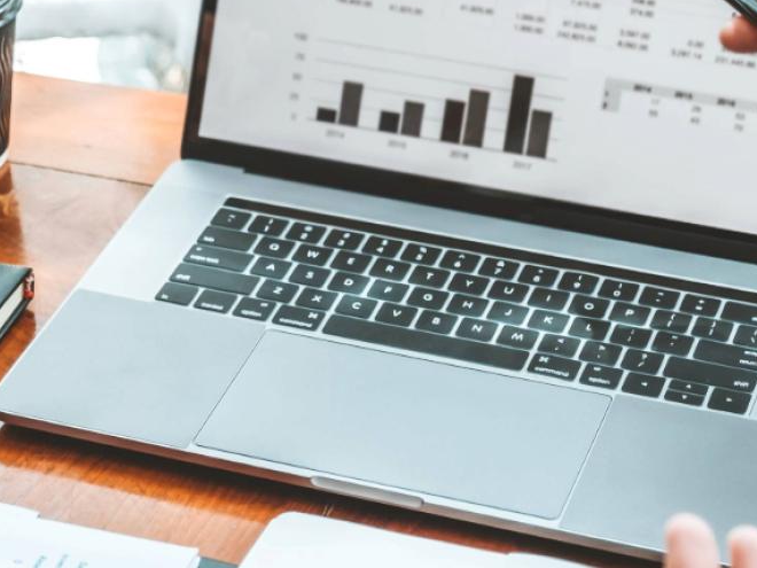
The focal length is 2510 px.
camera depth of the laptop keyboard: 112 centimeters
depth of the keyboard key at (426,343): 110 centimeters
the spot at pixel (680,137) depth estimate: 116 centimeters
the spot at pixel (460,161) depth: 120 centimeters
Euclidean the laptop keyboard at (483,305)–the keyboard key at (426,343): 4 centimeters
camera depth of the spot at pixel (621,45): 117 centimeters
